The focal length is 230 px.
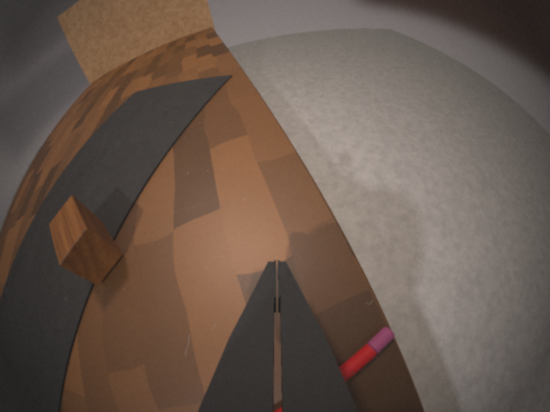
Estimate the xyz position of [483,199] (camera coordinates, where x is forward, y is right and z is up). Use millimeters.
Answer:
(1099, 1452, 45)

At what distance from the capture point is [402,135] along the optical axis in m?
1.52

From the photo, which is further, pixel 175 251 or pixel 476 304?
pixel 476 304

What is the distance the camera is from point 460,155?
1.34m

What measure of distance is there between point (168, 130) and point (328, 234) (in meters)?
0.23

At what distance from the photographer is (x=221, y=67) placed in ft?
1.19

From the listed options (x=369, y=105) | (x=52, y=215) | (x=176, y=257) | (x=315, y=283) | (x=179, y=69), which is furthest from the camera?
(x=369, y=105)

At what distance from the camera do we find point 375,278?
0.98 m

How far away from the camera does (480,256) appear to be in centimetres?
90.7

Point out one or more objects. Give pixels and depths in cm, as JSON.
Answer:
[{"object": "block", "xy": [83, 242], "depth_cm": 12.0}]

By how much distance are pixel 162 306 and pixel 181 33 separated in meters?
1.07

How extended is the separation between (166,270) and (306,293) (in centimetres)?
10.0

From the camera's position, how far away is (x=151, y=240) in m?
0.16

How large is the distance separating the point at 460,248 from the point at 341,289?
1.33 m

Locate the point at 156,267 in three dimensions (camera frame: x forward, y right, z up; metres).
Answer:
(0.150, -0.089, -0.046)

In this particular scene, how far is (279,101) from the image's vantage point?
1.96 metres

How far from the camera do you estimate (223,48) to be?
0.46 m

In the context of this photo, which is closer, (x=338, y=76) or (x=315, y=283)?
(x=315, y=283)
